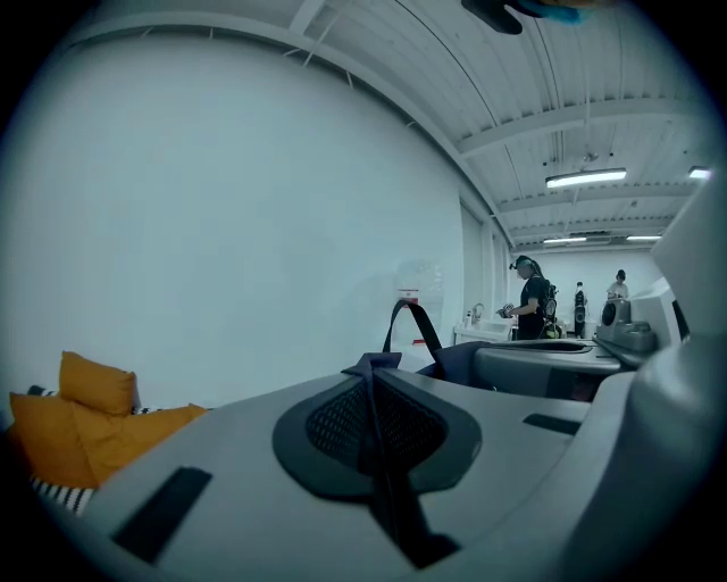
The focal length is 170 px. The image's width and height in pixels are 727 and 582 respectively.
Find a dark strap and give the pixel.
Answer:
(392, 500)

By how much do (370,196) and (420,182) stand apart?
2.168ft

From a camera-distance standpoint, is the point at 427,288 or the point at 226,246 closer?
the point at 226,246

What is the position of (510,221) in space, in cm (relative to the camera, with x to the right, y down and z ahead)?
(339.3, -155.0, 318.0)

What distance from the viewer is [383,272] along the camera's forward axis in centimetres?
102.7

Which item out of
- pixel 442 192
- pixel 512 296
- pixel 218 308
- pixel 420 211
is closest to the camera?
pixel 218 308

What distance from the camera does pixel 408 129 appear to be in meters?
1.271

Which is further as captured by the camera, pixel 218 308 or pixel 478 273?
pixel 478 273

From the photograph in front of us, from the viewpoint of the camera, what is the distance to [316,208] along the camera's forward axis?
76.8 cm

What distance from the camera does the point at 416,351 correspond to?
85.6 centimetres

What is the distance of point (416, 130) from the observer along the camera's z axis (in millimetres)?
1361

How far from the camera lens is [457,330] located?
5.215 feet

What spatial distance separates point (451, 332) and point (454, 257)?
0.770 meters

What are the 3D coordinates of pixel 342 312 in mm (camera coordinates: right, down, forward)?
(-119, 127, 856)

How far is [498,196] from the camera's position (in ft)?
8.111

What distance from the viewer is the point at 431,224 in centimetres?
137.7

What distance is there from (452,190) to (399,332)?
1809mm

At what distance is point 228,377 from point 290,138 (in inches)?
44.74
